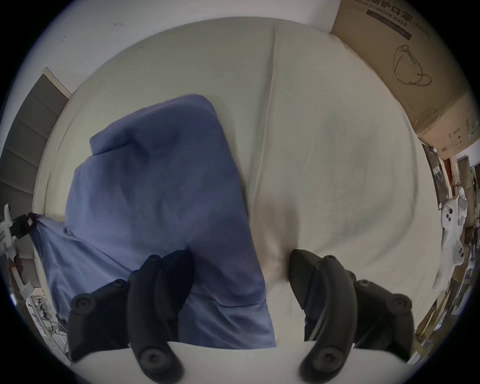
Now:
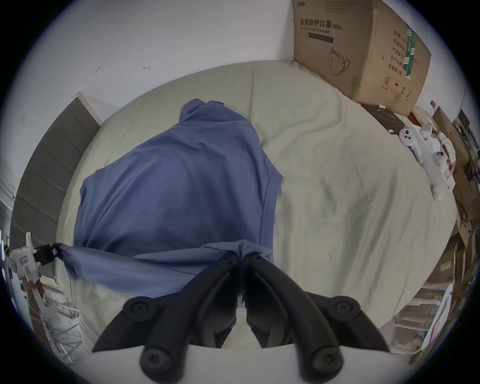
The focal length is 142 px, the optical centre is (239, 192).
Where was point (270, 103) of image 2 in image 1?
[314, 111]
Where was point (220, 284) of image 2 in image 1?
on the gripper
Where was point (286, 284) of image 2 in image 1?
on the gripper
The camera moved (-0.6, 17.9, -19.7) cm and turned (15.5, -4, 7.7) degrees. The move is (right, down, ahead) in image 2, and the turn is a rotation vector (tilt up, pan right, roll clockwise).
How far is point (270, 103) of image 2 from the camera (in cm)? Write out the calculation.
Match in image 1: (314, 111)
Lens distortion: too large to triangulate
Depth by eye ≈ 33.1 cm
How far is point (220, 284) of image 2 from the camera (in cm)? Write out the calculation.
Match in image 1: it moves with the camera, so can't triangulate
Depth by eye ≈ 6.4 cm
